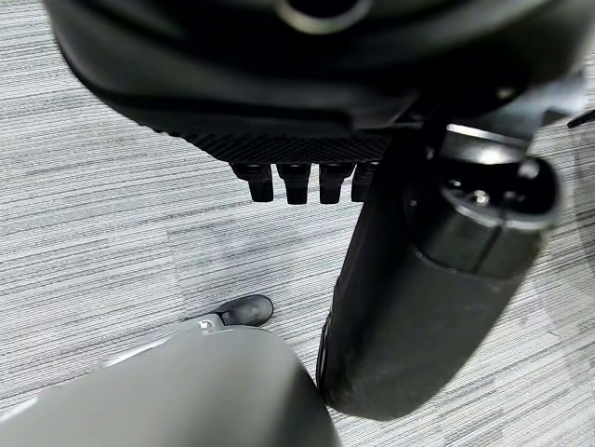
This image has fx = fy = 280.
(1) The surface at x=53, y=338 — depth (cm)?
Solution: 52.2 centimeters
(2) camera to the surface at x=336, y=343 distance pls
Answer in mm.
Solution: 82 millimeters
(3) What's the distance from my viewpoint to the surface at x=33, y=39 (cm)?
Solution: 57.4 centimeters
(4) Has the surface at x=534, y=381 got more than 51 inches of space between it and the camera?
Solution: No
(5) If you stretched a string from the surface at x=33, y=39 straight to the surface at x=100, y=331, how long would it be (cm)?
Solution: 62.4 centimeters
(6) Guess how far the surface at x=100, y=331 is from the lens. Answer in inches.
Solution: 21.2 inches
